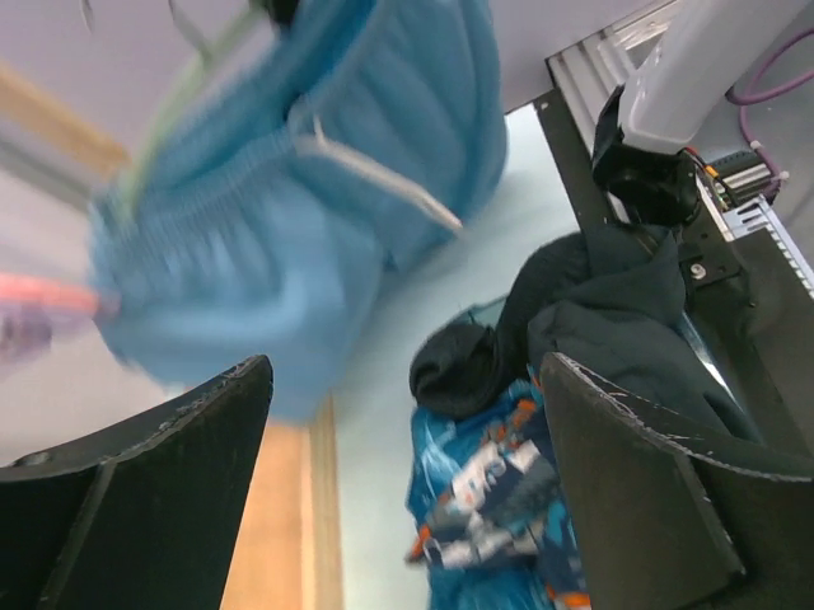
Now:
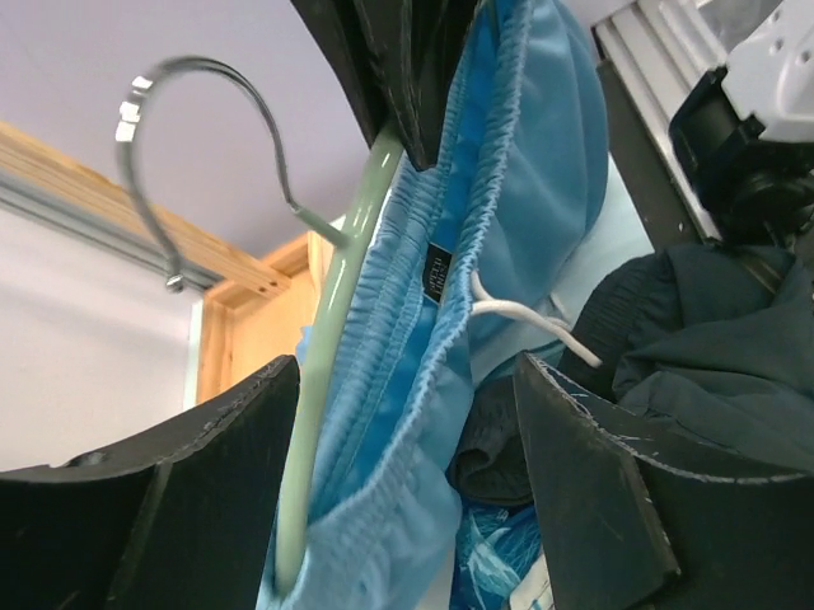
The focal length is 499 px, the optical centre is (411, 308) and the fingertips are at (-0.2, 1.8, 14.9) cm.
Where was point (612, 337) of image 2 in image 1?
[540, 290]
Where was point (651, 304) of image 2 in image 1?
[569, 266]
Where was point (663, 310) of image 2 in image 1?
[577, 270]
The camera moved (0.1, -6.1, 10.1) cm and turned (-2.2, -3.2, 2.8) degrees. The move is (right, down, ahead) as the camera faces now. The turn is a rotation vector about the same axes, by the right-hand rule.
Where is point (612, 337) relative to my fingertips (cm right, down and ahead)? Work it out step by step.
Match in image 1: (540, 290)
Lens distortion: small
With the camera's turn undone = (540, 290) rotated by (2.2, 3.2, -2.8) degrees = (569, 263)
Shift in y = 263 - 337 = -74 px
Pixels from centre = 263 - 308 = -45 px
Depth = (focal length × move down - pixels from centre × move ahead) / shift = (499 × (-6.1) - (-45) × 10.1) / (-74) = (-3043.9 - (-454.5)) / (-74) = -2589.4 / (-74) = 35.0 cm
Right of the camera = (x - centre x) × depth / focal length = (612 - 411) × 35.0 / 499 = 14.1 cm
Down from the camera = (y - centre y) × depth / focal length = (337 - 308) × 35.0 / 499 = 2.0 cm
Offset = (right, down, depth) - fingertips = (14.1, 2.0, 35.0) - (-0.2, 1.8, 14.9) = (14.3, 0.2, 20.1) cm
Would the fingertips close on that exact spot? no
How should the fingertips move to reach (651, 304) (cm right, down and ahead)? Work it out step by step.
Match in image 1: (569, 266)
Lens distortion: small
With the camera's turn undone = (569, 266) rotated by (2.2, 3.2, -2.8) degrees = (598, 237)
Shift in y = 237 - 304 = -67 px
Pixels from centre = 237 - 308 = -71 px
Depth = (focal length × move down - pixels from centre × move ahead) / shift = (499 × (-6.1) - (-71) × 10.1) / (-67) = (-3043.9 - (-717.1)) / (-67) = -2326.8 / (-67) = 34.7 cm
Right of the camera ≈ 16.8 cm
Down from the camera ≈ -0.3 cm
Offset = (right, down, depth) - fingertips = (16.8, -0.3, 34.7) - (-0.2, 1.8, 14.9) = (17.0, -2.1, 19.8) cm
Would the fingertips close on that exact spot? no
